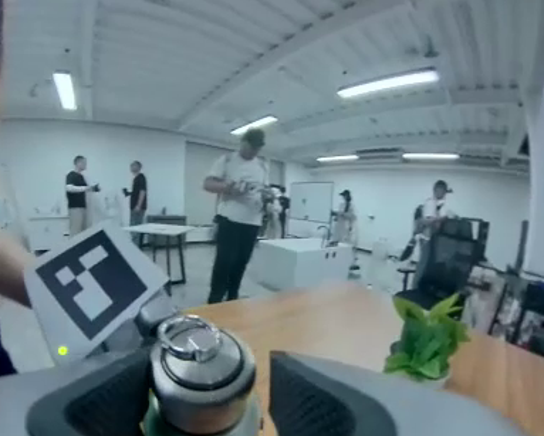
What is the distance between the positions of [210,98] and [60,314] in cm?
375.7

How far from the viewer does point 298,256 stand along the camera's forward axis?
263.7 cm

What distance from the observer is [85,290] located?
0.274 ft

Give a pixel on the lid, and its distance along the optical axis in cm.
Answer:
[199,368], 7.1 cm

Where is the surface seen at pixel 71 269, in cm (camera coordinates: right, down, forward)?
(-10.8, 2.6, 8.2)

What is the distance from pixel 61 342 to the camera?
0.203 ft

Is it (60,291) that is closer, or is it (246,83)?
(60,291)

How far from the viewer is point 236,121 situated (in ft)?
13.988

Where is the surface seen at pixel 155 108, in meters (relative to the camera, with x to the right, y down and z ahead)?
(-2.008, -2.104, 3.383)

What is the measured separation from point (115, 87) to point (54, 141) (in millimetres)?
1664

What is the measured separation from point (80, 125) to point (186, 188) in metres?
2.573

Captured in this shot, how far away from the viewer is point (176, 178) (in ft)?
14.112

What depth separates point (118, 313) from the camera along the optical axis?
94mm

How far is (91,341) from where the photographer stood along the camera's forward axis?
7.4 cm

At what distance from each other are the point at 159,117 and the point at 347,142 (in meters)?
4.179

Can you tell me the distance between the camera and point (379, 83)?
2254 millimetres

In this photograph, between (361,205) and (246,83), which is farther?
(361,205)

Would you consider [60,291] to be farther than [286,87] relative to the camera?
No
